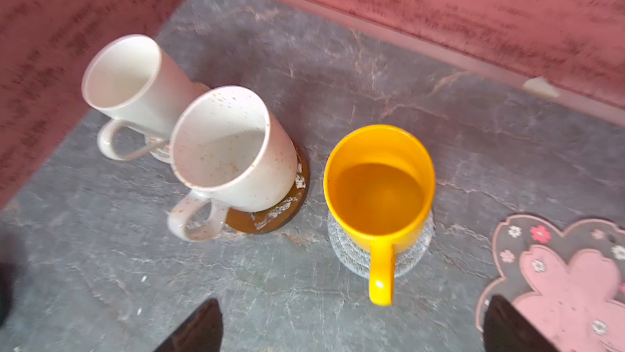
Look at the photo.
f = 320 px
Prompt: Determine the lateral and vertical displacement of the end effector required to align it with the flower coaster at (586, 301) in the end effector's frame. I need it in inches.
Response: Right 7.8 in, down 5.6 in.

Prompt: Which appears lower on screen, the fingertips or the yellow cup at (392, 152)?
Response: The fingertips.

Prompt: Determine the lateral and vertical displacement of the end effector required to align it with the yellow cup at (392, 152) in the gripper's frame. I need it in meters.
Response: Right 0.037 m, down 0.044 m.

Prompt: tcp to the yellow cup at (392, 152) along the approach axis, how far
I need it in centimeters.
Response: 18.0 cm.

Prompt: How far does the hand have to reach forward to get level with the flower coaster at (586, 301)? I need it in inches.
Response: 4.7 in.

